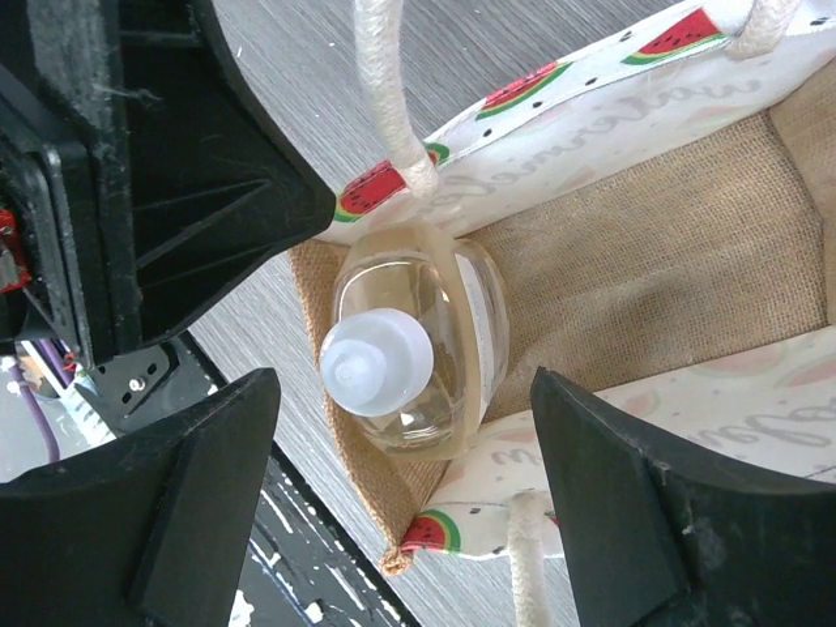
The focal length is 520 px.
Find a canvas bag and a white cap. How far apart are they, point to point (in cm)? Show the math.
Canvas bag: at (645, 192), depth: about 28.2 cm
White cap: at (375, 355), depth: about 14.1 cm
Offset in the image plane: about 16.1 cm
Depth offset = 28.2 - 14.1 = 14.1 cm
Distance = sqrt(offset in the image plane^2 + depth offset^2) = sqrt(16.1^2 + 14.1^2) = 21.4 cm
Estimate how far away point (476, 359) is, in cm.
17.6
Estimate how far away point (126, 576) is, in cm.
7.3
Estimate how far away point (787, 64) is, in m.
0.179
